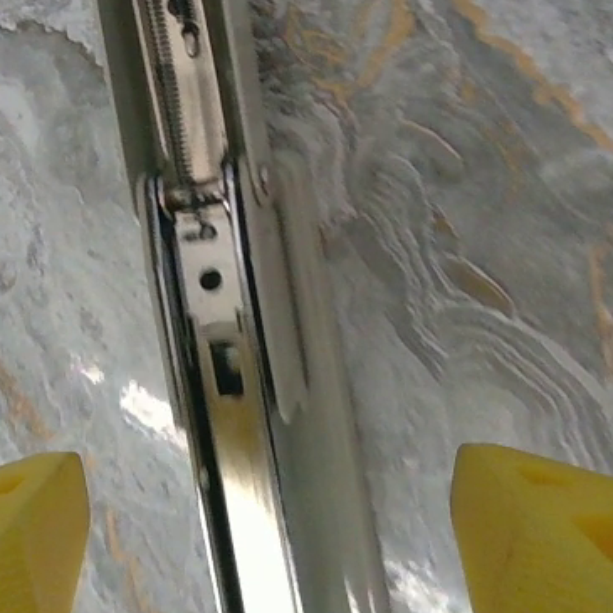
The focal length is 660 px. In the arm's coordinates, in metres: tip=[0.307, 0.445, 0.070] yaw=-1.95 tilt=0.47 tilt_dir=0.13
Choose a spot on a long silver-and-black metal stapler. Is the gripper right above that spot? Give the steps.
Long silver-and-black metal stapler: pixel (257, 390)
Going straight down, the gripper lands at: (315, 404)
Error right in the image ≈ -0.009 m
Error up in the image ≈ 0.005 m
Image right, in the arm's axes = (cos(yaw), sin(yaw)) = (cos(-1.95), sin(-1.95)) = (-0.370, -0.929)
Image up, in the arm's axes = (-sin(yaw), cos(yaw)) = (0.929, -0.370)
Move = error right · image right + error up · image up = -0.009 · (-0.370, -0.929) + 0.005 · (0.929, -0.370) = (0.008, 0.007) m
Target = tip + move = (0.307, 0.445) + (0.008, 0.007) = (0.315, 0.452) m
Distance to move = √(0.008² + 0.007²) = 0.011 m
Lined up (within 0.02 m)? 0.011 < 0.02, so yes
